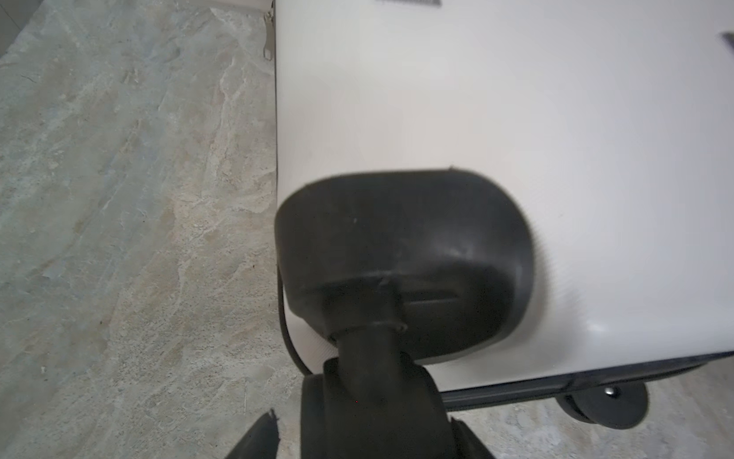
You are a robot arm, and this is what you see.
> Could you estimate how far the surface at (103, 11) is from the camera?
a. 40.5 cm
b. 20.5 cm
a
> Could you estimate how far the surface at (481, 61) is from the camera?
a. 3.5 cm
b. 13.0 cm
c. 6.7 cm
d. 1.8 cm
b
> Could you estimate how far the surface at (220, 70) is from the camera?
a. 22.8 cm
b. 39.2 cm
b
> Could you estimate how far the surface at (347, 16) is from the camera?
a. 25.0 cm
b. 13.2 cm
b
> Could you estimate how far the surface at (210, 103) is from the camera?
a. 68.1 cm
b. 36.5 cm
b
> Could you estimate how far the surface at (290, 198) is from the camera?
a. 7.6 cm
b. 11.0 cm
a
